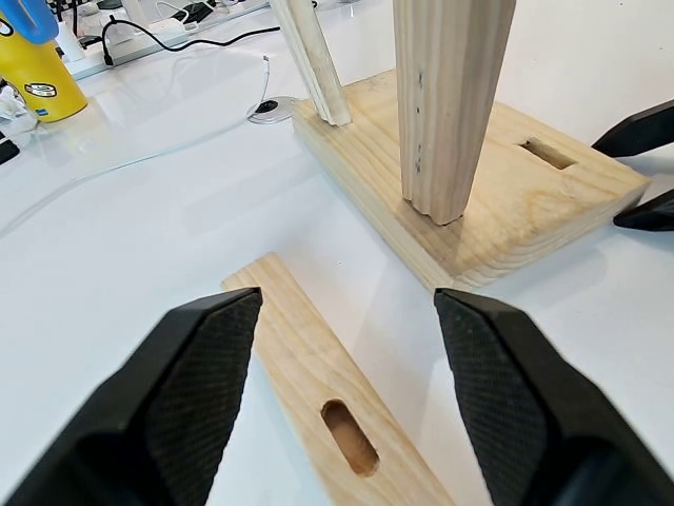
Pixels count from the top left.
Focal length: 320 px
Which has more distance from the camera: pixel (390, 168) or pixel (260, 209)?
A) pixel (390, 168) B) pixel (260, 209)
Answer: B) pixel (260, 209)
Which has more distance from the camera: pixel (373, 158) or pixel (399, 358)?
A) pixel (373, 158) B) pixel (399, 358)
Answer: A) pixel (373, 158)
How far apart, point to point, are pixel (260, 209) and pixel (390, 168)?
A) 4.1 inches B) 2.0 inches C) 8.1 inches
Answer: A) 4.1 inches
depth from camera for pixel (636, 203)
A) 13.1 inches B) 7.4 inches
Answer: B) 7.4 inches
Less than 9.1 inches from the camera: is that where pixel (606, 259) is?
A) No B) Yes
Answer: B) Yes
